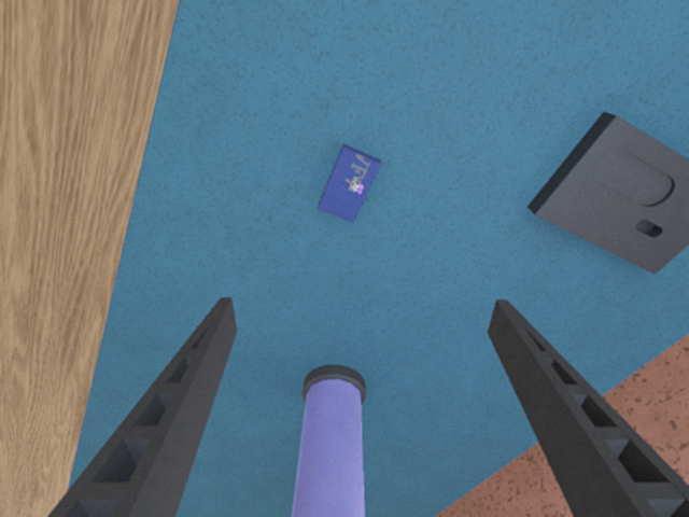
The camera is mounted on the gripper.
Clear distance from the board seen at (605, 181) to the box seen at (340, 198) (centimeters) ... 16.1 centimetres
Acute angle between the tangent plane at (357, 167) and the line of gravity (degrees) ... 90 degrees
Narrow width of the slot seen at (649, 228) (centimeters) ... 1.2 centimetres
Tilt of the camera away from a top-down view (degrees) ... 32 degrees
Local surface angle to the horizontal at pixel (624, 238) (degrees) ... 0 degrees
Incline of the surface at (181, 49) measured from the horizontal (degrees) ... 0 degrees
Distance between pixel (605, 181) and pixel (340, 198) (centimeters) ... 25.2 centimetres
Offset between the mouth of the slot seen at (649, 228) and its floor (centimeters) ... 1.3 centimetres
